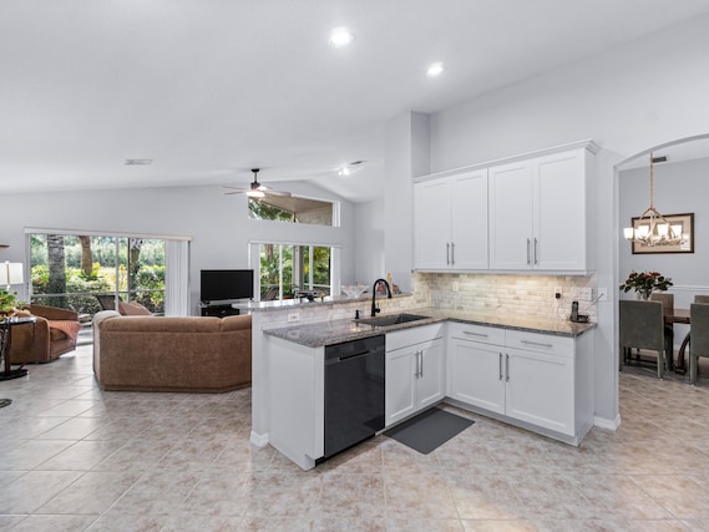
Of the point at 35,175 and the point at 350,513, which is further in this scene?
the point at 35,175

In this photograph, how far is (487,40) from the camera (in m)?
2.67

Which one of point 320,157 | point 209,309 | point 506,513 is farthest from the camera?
point 209,309

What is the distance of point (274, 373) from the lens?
2.78 m

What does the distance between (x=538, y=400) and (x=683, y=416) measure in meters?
1.55

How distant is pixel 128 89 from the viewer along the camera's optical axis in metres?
2.54

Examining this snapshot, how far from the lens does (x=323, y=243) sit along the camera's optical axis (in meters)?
9.25

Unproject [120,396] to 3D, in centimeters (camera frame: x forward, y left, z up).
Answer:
(396, 244, -137)

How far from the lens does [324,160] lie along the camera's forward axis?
229 inches

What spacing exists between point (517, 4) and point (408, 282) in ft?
8.43

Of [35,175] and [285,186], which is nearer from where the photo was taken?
[35,175]

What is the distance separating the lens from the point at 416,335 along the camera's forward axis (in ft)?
10.2

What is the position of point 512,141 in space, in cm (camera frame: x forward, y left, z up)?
(357, -155, 122)

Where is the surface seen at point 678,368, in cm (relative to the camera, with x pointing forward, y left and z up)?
(446, -403, -127)

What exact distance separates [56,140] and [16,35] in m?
1.80

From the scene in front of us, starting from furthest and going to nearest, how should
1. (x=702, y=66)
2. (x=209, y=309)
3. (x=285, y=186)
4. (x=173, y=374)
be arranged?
(x=285, y=186) > (x=209, y=309) > (x=173, y=374) > (x=702, y=66)

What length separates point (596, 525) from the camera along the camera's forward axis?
191cm

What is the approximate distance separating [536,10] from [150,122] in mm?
3067

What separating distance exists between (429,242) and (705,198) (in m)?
4.76

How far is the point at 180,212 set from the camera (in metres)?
7.16

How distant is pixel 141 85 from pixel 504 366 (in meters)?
3.37

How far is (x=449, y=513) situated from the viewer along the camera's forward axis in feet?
6.65

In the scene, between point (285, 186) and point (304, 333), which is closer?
point (304, 333)
